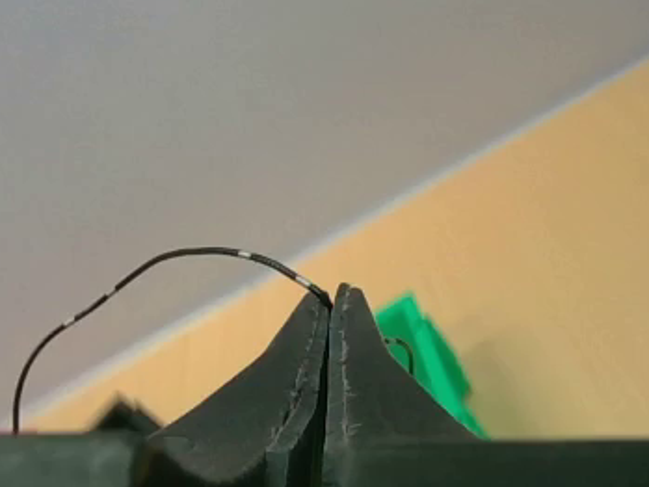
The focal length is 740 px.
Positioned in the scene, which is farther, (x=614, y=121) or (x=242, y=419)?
(x=614, y=121)

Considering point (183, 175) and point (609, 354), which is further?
point (183, 175)

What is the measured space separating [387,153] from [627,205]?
0.784ft

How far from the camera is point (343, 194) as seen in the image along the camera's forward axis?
0.743 m

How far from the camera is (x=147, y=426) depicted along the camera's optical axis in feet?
1.974

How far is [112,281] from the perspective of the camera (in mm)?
781

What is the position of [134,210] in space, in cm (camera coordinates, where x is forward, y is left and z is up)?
(73.5, 18.7, 3.3)

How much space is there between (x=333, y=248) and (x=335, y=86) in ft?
0.583

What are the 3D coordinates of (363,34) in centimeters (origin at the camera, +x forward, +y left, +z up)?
(65.2, -3.5, 18.8)

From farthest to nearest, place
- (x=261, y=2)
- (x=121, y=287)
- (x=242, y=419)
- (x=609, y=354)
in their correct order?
(x=121, y=287) → (x=261, y=2) → (x=609, y=354) → (x=242, y=419)

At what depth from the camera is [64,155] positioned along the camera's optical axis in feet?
2.283

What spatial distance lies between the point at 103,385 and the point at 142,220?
0.717 ft

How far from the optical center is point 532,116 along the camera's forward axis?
2.327 ft

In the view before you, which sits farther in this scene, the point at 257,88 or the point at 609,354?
the point at 257,88

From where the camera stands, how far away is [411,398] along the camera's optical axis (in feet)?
0.296

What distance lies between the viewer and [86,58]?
2.118 feet

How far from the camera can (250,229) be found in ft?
2.487

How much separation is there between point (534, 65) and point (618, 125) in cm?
9.6

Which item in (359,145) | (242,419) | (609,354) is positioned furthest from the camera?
(359,145)

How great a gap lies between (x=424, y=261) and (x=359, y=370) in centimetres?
58.2

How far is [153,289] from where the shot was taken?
789mm

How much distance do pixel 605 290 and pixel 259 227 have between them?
35.9cm

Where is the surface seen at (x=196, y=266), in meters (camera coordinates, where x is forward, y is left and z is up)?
(0.778, 0.134, -0.024)
